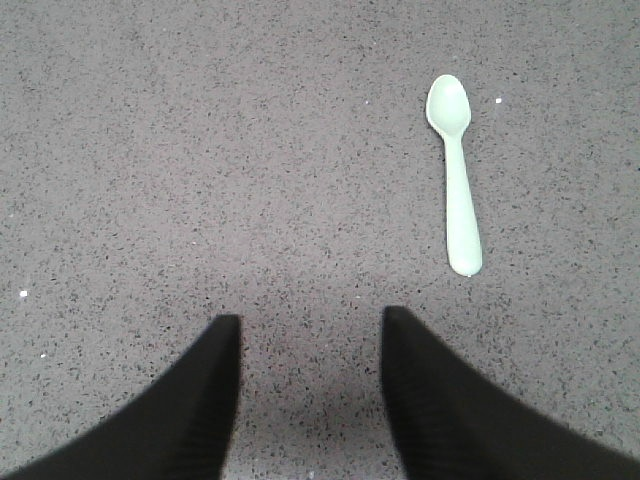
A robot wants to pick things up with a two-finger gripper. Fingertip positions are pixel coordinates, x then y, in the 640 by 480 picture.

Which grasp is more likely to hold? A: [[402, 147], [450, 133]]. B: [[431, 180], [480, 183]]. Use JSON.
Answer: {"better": "B", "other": "finger_hits_object"}

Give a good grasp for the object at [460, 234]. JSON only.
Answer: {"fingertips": [[428, 171], [479, 172]]}

